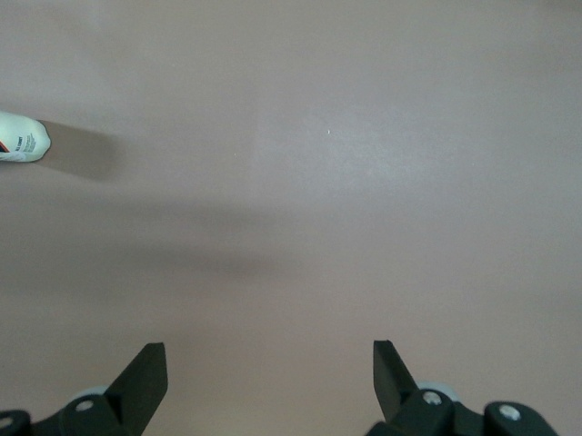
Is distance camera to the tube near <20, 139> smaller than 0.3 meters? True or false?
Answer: False
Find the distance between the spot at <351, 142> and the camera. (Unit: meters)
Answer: 0.581 meters
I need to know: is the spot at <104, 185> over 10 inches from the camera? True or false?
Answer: True
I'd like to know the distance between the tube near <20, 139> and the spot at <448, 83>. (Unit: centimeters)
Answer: 66.8 centimeters
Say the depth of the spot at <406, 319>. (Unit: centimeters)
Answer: 61.7 centimeters
